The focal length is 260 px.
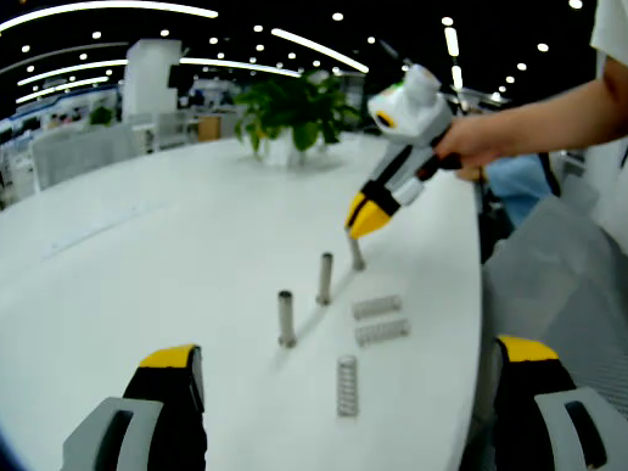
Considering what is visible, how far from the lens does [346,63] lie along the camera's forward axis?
16.470ft

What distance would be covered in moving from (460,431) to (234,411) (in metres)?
0.171

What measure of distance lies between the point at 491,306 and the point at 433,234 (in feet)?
0.610

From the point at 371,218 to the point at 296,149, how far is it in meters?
0.549

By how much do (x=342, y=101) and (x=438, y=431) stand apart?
2.623 feet

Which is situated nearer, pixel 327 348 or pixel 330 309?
pixel 327 348

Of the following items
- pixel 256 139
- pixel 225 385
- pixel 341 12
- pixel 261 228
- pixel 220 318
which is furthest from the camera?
pixel 341 12

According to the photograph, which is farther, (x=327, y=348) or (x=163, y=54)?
(x=163, y=54)

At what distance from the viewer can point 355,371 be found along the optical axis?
0.193 m

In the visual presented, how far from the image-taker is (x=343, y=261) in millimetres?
344

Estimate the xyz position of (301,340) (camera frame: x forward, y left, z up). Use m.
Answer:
(0.223, 0.013, -0.095)

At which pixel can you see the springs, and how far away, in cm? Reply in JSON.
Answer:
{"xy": [347, 385], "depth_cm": 18.1}

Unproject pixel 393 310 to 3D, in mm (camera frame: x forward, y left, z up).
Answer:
(260, -84, -82)

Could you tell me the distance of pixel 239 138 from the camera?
80.6 cm

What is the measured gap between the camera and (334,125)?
30.52 inches

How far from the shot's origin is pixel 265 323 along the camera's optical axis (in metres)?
0.238

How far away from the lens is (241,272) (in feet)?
1.004

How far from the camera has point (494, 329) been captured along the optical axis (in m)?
0.238
